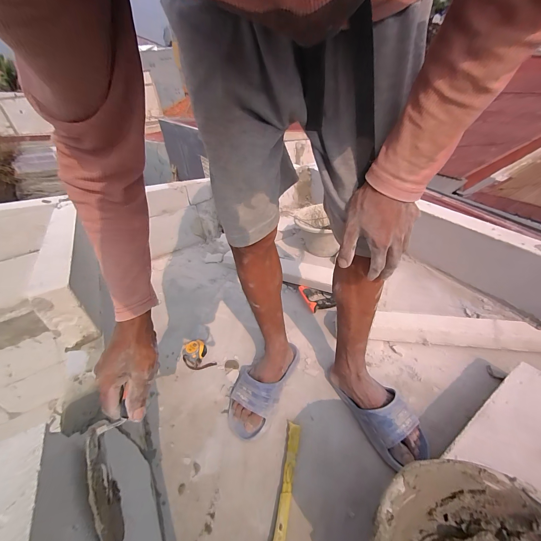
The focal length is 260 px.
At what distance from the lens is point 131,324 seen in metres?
0.354

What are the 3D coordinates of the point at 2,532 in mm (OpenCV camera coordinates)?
(-233, 228, 229)

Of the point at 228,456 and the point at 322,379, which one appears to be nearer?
the point at 228,456

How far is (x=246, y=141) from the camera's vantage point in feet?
1.197

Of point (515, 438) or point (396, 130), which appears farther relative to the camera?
point (515, 438)

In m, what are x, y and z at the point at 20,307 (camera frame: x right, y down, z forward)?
(-0.946, 0.139, 0.997)

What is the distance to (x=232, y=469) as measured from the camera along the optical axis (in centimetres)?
55.7

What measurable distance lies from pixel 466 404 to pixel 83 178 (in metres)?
0.856

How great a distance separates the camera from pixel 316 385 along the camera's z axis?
0.683 meters

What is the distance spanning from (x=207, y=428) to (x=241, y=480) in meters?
0.133

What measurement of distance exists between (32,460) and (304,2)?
0.464m

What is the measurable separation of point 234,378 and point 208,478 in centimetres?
21.7

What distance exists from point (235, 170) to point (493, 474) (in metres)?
0.523

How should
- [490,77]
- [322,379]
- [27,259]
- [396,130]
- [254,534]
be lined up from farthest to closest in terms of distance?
1. [27,259]
2. [322,379]
3. [254,534]
4. [396,130]
5. [490,77]

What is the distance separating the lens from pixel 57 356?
1.143 metres

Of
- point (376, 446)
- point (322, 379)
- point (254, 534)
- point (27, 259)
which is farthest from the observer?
point (27, 259)

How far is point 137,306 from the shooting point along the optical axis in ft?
1.166

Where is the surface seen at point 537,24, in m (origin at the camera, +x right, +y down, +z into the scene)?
(0.230, -0.212, 0.227)

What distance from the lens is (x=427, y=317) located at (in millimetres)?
703

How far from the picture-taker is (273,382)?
63.2cm

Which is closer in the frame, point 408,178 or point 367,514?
point 408,178

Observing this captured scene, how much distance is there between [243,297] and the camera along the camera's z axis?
0.960 metres

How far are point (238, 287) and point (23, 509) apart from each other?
0.795m
